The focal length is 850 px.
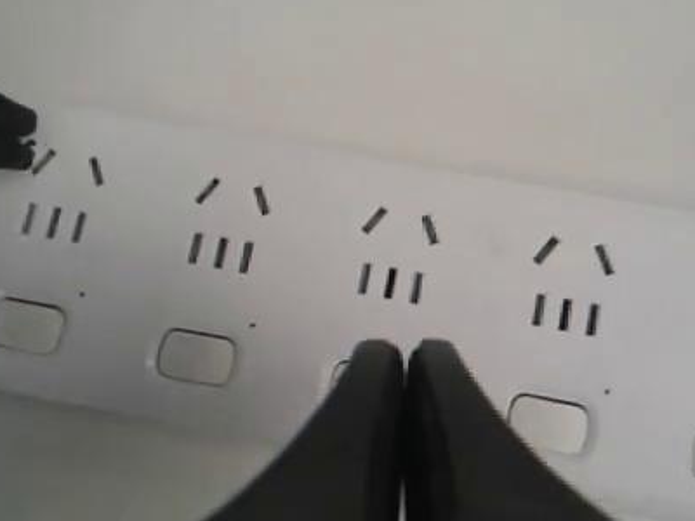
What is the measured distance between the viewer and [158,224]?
22.0 centimetres

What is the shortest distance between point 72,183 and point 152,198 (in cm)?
2.1

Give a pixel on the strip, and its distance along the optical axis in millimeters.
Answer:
[310,297], 213 millimeters

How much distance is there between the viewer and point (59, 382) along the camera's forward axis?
0.218 m

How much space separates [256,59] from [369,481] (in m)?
0.173

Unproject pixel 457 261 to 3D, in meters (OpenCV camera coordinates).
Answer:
(0.027, 0.000, 0.210)

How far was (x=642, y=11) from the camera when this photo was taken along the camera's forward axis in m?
0.227

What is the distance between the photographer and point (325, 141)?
8.99 inches

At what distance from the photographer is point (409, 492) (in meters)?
0.107

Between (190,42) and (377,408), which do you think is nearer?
(377,408)

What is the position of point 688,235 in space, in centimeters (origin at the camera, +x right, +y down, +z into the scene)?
(8.3, -0.6, 20.5)

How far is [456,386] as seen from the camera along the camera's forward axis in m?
0.101

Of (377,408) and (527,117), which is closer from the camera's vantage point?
(377,408)

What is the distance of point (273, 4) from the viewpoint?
9.29 inches

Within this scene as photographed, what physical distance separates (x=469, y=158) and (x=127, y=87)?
0.095 metres

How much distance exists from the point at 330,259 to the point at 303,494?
138 millimetres

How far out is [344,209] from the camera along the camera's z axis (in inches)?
8.47
